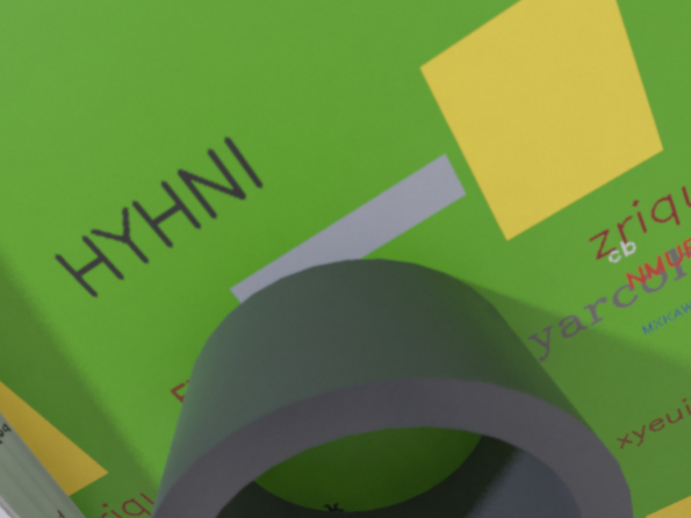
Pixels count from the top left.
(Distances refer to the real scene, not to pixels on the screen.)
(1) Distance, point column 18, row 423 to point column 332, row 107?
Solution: 115 millimeters
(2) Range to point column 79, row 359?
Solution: 124 millimeters
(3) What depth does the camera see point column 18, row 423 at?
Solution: 129 millimeters
